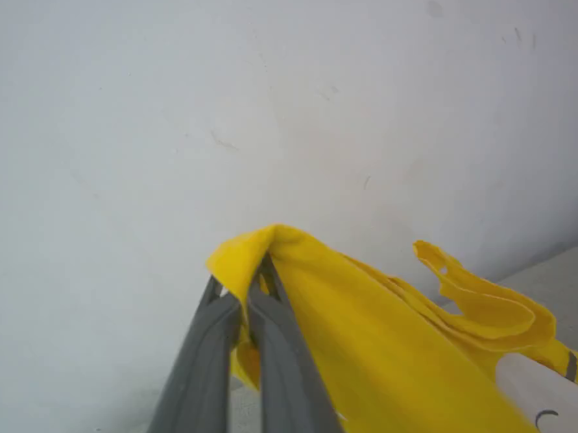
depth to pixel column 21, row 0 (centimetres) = 17
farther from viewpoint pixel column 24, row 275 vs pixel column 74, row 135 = pixel column 24, row 275
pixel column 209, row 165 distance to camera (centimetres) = 26
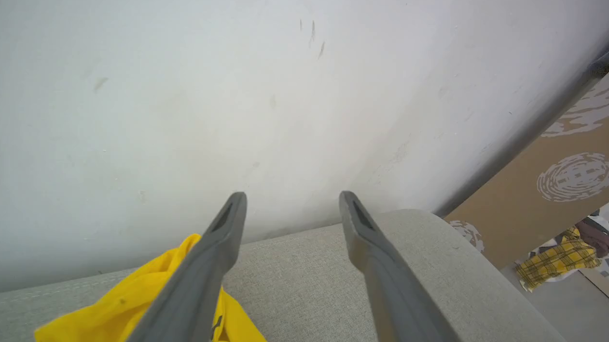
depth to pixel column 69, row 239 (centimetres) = 24
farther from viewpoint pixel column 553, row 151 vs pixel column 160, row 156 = pixel column 553, row 151
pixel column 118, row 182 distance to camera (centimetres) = 22
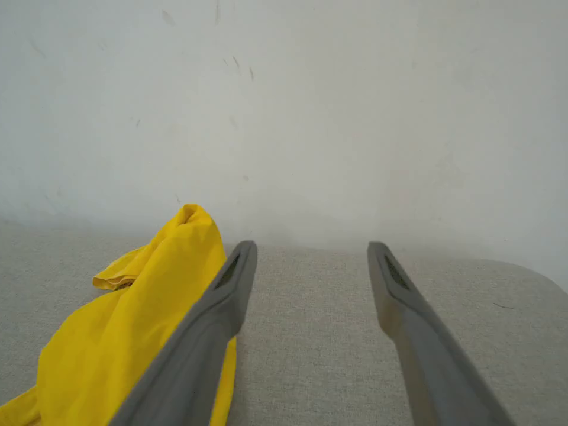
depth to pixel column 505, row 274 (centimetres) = 34
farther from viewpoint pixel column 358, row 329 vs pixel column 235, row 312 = pixel column 358, row 329
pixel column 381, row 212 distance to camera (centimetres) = 42
